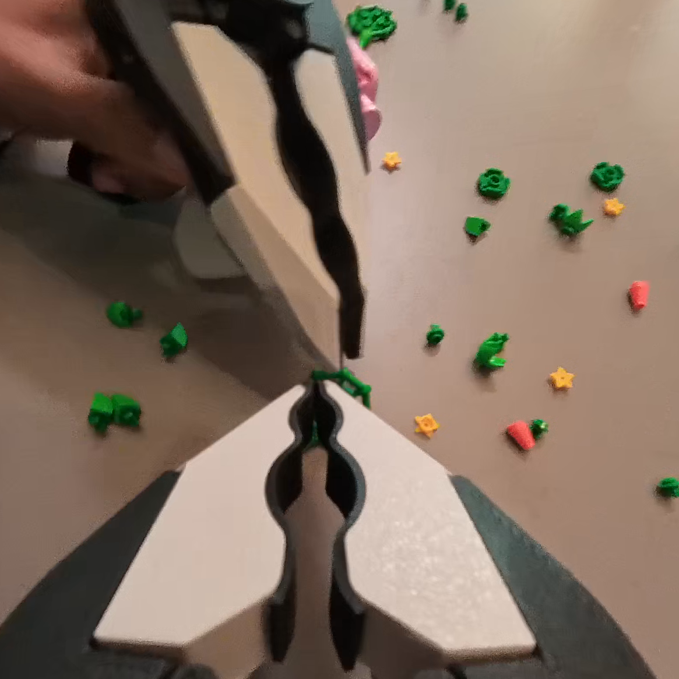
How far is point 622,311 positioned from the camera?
233 mm

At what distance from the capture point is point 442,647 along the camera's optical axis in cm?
5.7

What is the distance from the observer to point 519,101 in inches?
12.01

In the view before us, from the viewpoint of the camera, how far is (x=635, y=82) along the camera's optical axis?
32.3 cm

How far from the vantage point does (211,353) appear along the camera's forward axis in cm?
20.0

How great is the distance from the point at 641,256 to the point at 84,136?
0.253m

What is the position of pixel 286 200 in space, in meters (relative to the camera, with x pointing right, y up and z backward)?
(-0.016, 0.039, -0.151)

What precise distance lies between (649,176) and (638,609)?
22.6 centimetres

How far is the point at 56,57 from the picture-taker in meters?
0.174

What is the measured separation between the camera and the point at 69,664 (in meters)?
0.053

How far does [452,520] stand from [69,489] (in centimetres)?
15.0

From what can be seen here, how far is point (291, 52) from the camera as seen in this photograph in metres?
0.175

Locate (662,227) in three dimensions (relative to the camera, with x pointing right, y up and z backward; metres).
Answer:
(0.164, 0.052, -0.264)

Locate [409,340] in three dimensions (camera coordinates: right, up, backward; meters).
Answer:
(0.031, -0.003, -0.214)

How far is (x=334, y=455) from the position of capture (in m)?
0.100
